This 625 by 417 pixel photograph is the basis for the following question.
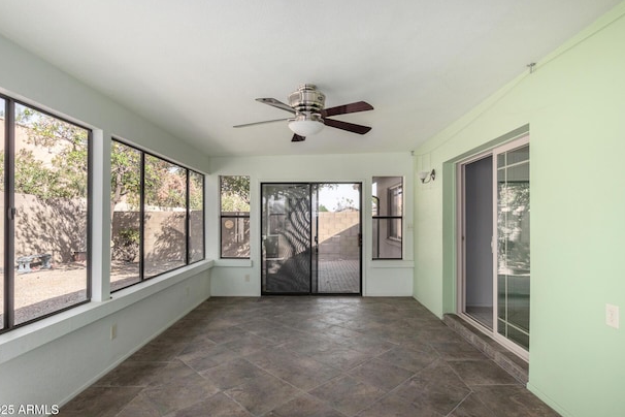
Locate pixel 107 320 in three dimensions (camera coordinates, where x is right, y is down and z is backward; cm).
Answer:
(-186, 102, -273)

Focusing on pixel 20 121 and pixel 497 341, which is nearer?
pixel 20 121

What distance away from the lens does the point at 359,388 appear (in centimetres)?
239

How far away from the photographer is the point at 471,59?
6.78ft

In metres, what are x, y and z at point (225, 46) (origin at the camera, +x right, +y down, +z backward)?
(-0.56, -1.04, -1.92)

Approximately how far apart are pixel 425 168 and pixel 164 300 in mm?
4068

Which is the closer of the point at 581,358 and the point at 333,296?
the point at 581,358

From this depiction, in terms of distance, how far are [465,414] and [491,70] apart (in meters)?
2.50

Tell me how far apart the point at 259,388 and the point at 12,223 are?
2.11m

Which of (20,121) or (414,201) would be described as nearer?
(20,121)

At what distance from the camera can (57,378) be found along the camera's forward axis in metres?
2.19

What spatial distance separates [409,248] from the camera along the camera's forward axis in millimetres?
5063

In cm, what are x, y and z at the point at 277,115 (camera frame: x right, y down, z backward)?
(-36, -98, -313)

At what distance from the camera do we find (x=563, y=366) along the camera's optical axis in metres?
1.99

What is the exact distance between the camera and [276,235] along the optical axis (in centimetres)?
532

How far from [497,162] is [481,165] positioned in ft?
4.35

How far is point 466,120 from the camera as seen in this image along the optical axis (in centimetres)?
320

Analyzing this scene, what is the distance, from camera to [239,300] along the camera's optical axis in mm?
4998

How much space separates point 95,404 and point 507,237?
3.76 meters

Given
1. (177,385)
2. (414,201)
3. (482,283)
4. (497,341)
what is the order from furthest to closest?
(414,201) → (482,283) → (497,341) → (177,385)

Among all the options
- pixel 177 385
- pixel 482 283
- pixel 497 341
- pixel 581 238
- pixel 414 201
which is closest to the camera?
pixel 581 238

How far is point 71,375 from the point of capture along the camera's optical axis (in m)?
2.31

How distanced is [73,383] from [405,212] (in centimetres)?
458
